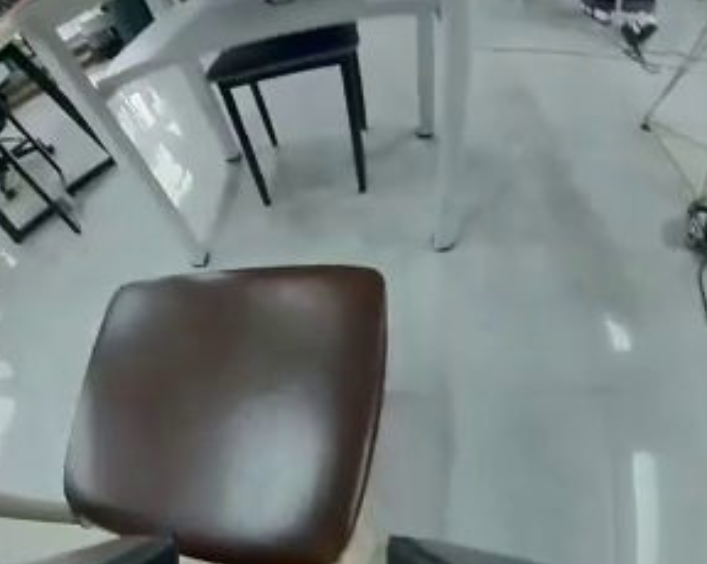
**Question:** Distance from camera to the point at <74, 295>: does it exceed 94 inches? Format: JSON
**Answer:** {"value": false}

**Question:** How far does the point at <273, 258> lie from the point of view of this shot? I need it in inches. Format: JSON
**Answer:** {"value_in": 40.9}

**Question:** Between the point at <597, 381> and the point at <273, 258>, how far is it? I need it in inches. Format: JSON
**Answer:** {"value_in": 33.6}

**Question:** what depth is the point at <119, 508> at
I need it in inches. Format: JSON
**Answer:** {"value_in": 11.5}

**Question:** Tell which is farther away: the point at <295, 224> or the point at <241, 94>. Format: JSON
**Answer:** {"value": "point at <241, 94>"}

**Question:** What depth does the camera see the point at <617, 447> at? I need it in inches. Format: JSON
**Answer:** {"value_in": 25.8}

**Question:** Length of the straight line joining the point at <241, 94> and the point at <617, 447>? I need it in inches. Format: JSON
**Answer:** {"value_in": 73.7}

**Question:** Any idea how far the point at <295, 224> is from the point at <74, 295>? I need it in inches. Format: JSON
**Answer:** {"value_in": 32.6}

